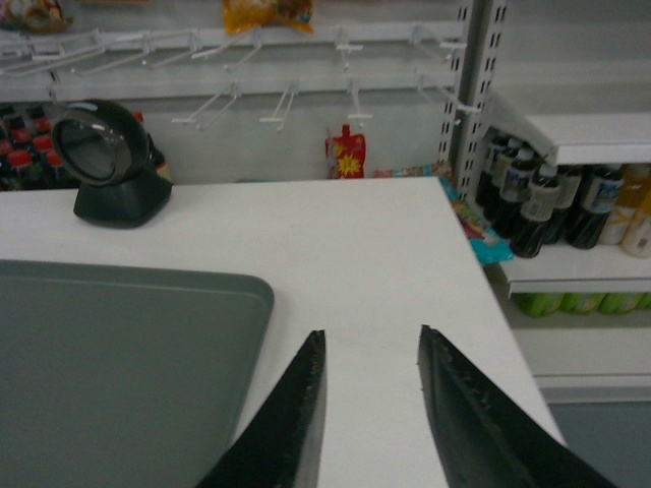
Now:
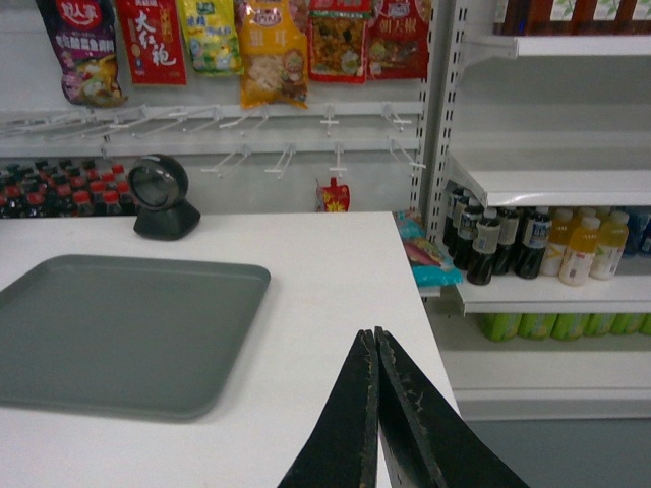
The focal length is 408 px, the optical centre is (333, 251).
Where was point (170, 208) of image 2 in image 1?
[123, 182]
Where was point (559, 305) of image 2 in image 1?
[624, 283]
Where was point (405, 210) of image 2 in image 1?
[432, 165]
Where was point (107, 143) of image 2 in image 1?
[56, 84]
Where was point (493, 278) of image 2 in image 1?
[543, 248]
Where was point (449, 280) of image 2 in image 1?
[496, 257]
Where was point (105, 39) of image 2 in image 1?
out of view
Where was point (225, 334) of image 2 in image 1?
[204, 408]
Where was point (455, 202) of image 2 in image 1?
[495, 154]
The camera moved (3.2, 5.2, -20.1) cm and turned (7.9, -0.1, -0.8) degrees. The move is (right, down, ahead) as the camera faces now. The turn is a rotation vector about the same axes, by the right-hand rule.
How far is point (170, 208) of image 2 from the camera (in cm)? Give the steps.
In image 1: (123, 182)
Lens distortion: small
Without the rotation = (123, 182) rotated by (-7.9, 0.1, 0.8) degrees = (127, 236)
Parallax in x = 127 - 170 = -43 px
Pixels from centre = 127 - 333 = -206 px
Depth = (focal length * move right - pixels from centre * move ahead) / parallax = (408 * 3.2 - (-206) * (-20.1)) / (-43) = (1305.6 - 4140.6) / (-43) = -2835 / (-43) = 65.9 cm
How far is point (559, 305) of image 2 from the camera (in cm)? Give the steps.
In image 1: (624, 283)
Lens distortion: small
Without the rotation = (624, 283) rotated by (-7.9, 0.1, 0.8) degrees = (630, 345)
Parallax in x = 630 - 559 = 71 px
Pixels from centre = 630 - 333 = 297 px
Depth = (focal length * move right - pixels from centre * move ahead) / parallax = (408 * 3.2 - 297 * (-20.1)) / 71 = (1305.6 - (-5969.7)) / 71 = 7275.3 / 71 = 102.5 cm
